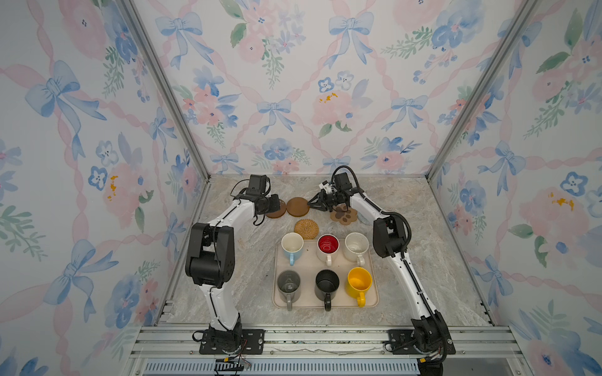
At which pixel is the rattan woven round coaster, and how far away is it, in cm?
(308, 229), 102.2 cm
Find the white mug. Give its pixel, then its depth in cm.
(356, 243), 93.5 cm
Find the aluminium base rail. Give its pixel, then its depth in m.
(290, 350), 0.742 m
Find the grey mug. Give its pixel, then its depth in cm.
(288, 282), 84.6 cm
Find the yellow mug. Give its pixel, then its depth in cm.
(359, 279), 85.9 cm
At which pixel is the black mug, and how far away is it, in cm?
(326, 285), 86.6 cm
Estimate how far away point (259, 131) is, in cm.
106.3
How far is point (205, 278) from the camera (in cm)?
53.7
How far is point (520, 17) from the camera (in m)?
0.71
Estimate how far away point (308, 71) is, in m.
0.88
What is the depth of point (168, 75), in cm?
87.6
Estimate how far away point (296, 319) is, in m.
0.80
